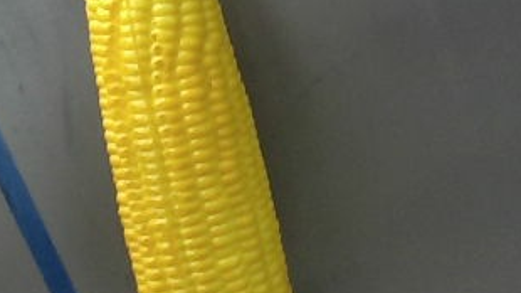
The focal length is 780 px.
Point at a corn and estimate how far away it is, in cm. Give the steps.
Location: (182, 145)
Edges: (104, 131), (246, 99)
Apparent size = √((246 − 104)² + (131 − 99)²) = 146 px
True size ≈ 4.7 cm
Depth = focal length × true size ÷ apparent size = 780 × 4.7 ÷ 146 = 25.1 cm
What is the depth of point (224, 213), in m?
0.242
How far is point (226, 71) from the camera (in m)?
0.243
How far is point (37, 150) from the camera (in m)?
0.292
